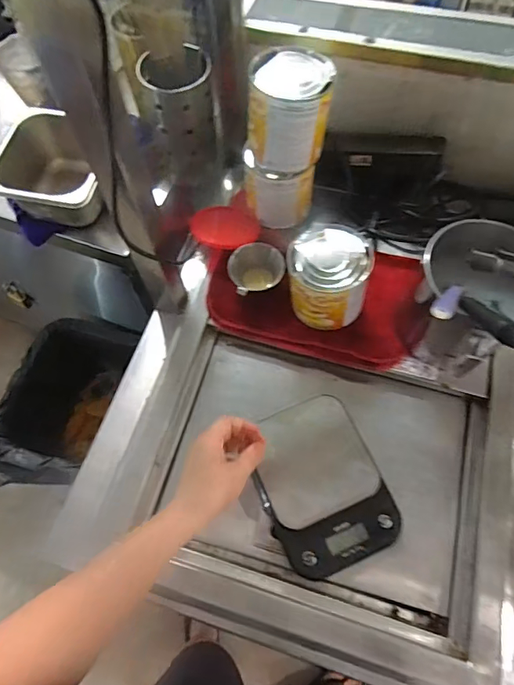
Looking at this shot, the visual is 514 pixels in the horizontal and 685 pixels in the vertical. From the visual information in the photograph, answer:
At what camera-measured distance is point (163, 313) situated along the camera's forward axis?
65.5 cm

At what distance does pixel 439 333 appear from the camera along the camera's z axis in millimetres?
605

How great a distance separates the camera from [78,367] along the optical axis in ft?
3.625

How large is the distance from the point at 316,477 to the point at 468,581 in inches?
7.90

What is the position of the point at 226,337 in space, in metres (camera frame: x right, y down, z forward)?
(-0.045, -0.008, 0.673)

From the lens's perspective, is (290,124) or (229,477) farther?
(290,124)

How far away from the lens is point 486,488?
1.788 feet

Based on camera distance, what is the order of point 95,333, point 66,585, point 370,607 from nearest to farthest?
point 66,585 < point 370,607 < point 95,333

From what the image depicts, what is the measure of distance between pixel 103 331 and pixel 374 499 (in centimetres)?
81.7

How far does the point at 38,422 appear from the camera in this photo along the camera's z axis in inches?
41.00

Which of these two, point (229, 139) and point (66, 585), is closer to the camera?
point (66, 585)

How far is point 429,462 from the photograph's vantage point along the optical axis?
0.587 meters

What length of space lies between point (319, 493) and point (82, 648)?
0.295 metres

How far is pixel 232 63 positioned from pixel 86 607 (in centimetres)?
67.3

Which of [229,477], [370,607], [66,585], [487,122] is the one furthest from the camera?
[487,122]

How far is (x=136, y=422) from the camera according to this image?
1.946ft

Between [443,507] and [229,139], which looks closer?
[443,507]

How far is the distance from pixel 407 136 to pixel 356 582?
0.604 metres

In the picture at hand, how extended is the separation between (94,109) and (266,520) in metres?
0.471

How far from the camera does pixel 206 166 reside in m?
0.765

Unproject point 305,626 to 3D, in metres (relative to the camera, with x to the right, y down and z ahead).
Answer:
(0.056, 0.326, 0.521)

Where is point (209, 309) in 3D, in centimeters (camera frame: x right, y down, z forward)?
(-6.9, -4.8, 65.9)

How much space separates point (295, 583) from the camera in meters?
0.548
